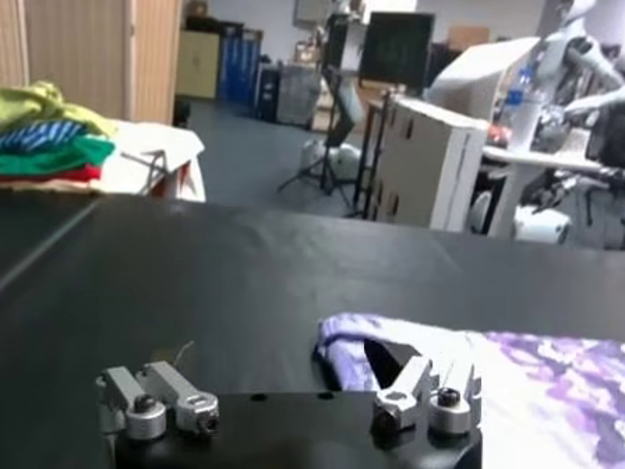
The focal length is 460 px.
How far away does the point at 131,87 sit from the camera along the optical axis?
2065mm

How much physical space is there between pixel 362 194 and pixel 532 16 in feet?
14.109

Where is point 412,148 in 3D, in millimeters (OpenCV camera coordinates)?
(360, -314, 1736)

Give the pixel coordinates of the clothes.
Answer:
(571, 401)

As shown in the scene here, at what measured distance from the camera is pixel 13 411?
11.45 inches

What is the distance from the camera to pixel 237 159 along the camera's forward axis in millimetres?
4255

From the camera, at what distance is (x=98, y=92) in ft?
6.770

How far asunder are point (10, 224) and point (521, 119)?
148.8 cm

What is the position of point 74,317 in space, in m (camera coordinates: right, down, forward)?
(-0.219, 0.076, 0.399)

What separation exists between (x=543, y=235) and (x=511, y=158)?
1.769 m

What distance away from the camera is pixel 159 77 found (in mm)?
2366

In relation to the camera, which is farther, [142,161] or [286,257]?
[142,161]

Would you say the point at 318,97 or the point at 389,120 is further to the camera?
the point at 318,97

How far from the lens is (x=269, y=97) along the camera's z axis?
644.5 centimetres

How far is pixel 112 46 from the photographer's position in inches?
78.35

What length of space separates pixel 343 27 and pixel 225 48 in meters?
4.017

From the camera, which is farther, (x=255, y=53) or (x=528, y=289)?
(x=255, y=53)

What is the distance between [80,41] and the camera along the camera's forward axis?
1.987 metres
